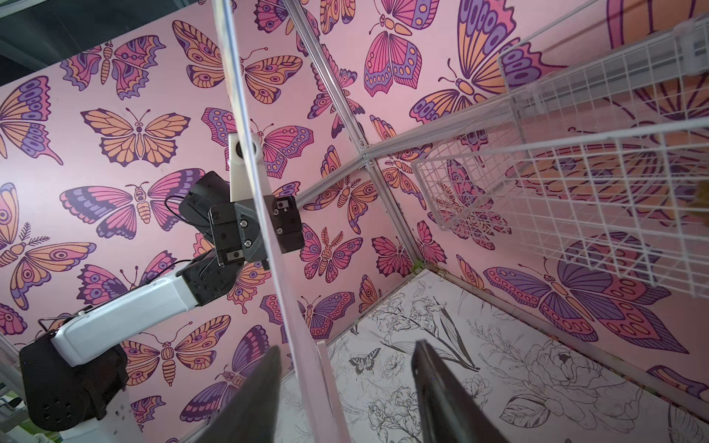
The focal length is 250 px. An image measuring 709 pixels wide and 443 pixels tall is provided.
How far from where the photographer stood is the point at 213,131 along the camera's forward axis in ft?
2.251

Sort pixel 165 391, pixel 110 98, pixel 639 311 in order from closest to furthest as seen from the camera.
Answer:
pixel 639 311 → pixel 110 98 → pixel 165 391

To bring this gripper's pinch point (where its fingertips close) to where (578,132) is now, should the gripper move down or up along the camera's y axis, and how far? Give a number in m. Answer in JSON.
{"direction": "up", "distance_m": 0.142}

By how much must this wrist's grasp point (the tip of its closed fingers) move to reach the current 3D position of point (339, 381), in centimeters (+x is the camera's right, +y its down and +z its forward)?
(-2.1, 32.9, 52.1)

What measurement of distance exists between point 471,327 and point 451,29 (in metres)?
0.529

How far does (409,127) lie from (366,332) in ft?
1.719

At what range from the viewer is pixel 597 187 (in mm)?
299

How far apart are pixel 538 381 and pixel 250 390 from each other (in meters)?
0.517

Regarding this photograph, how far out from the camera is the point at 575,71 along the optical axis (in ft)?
0.752

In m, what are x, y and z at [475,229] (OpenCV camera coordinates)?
(0.279, 0.024, 0.548)

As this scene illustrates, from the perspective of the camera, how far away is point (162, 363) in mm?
700

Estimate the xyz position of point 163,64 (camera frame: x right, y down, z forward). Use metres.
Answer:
(-0.475, -0.367, 0.639)

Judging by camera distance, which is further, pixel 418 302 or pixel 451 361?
pixel 418 302

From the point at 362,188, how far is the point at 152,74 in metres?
0.630

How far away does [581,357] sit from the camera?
1.310ft

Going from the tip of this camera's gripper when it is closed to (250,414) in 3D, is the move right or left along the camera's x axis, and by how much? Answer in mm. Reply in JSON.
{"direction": "left", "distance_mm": 26}

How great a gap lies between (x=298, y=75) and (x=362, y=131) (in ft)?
0.782

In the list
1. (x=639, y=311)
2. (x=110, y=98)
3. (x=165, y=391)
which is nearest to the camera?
(x=639, y=311)

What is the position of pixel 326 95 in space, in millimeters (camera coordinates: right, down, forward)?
(-67, -346, 757)

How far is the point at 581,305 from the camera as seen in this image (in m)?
0.403

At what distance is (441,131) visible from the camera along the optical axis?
43.3 cm

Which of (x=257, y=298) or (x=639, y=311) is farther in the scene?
(x=257, y=298)

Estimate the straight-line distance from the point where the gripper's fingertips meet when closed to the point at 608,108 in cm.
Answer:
34.4

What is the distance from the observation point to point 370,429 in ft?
1.580

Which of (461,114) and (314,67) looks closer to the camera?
(461,114)

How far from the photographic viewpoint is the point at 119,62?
0.613 meters

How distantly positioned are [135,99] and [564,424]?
104.3 centimetres
